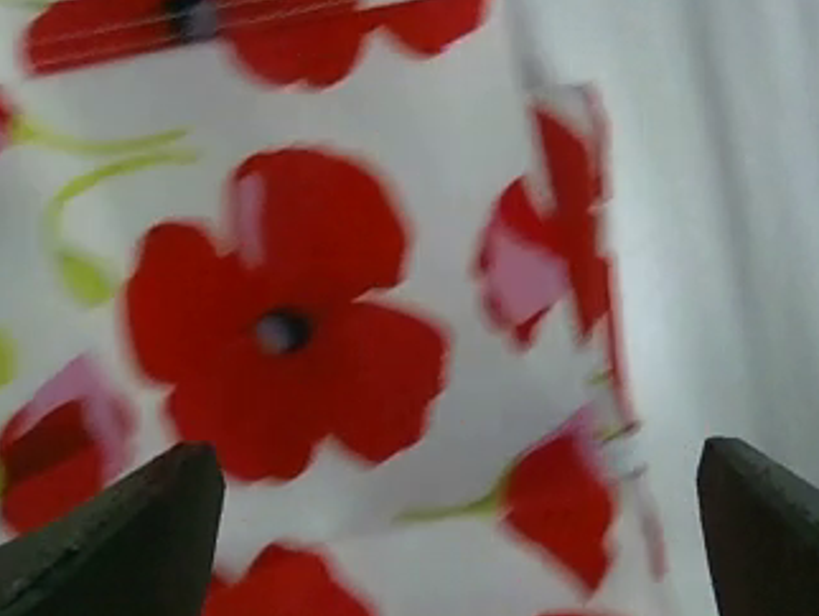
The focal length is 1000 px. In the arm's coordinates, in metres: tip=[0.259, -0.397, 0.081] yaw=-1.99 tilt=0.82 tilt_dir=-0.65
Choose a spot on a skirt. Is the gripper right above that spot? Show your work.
Skirt: at (260, 342)
Going straight down, the gripper lands at: (387, 401)
Error right in the picture ≈ -0.027 m
Error up in the picture ≈ 0.013 m
Picture right, in the arm's axes = (cos(yaw), sin(yaw)) = (cos(-1.99), sin(-1.99)) = (-0.407, -0.913)
Picture up, in the arm's axes = (-sin(yaw), cos(yaw)) = (0.913, -0.407)
Move = error right * picture right + error up * picture up = -0.027 * (-0.407, -0.913) + 0.013 * (0.913, -0.407) = (0.023, 0.019) m
Target = tip + move = (0.259, -0.397) + (0.023, 0.019) = (0.282, -0.378) m
Length of the move = sqrt(0.023^2 + 0.019^2) = 0.030 m
Lined up (within 0.02 m)? 0.030 >= 0.02, so no
